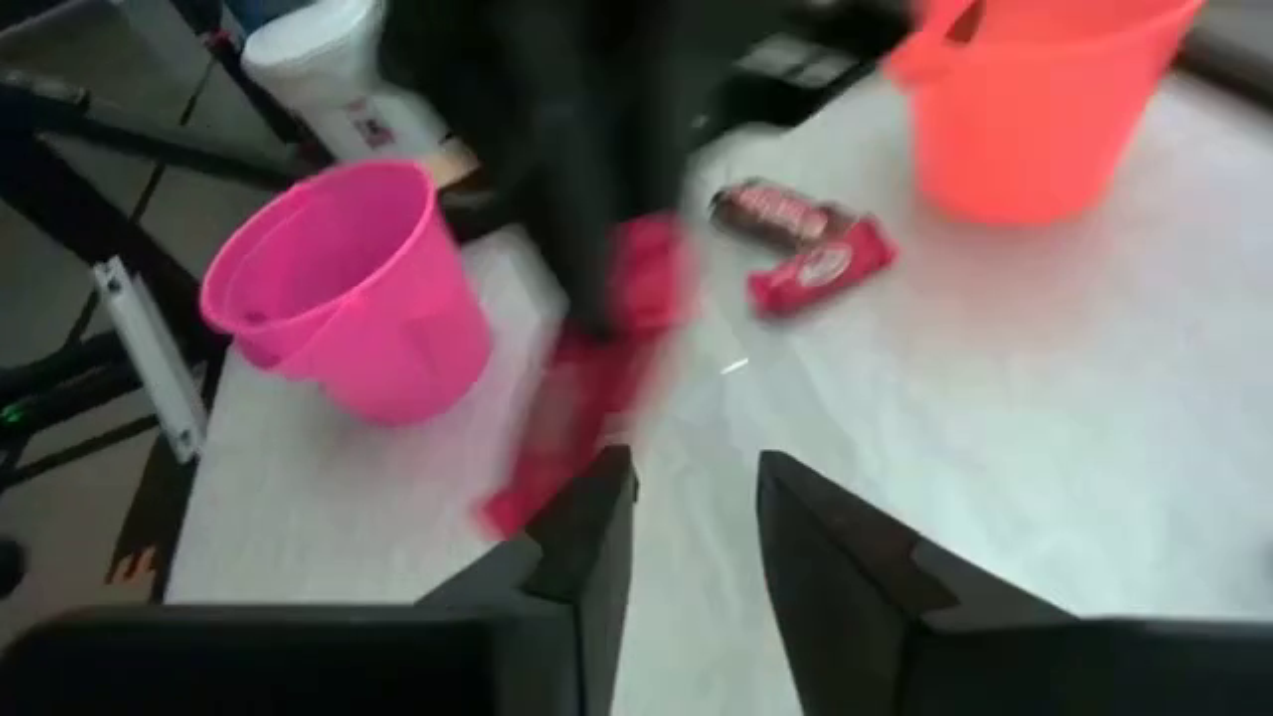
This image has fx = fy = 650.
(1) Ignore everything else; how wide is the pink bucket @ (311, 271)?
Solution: Roughly 127 millimetres.
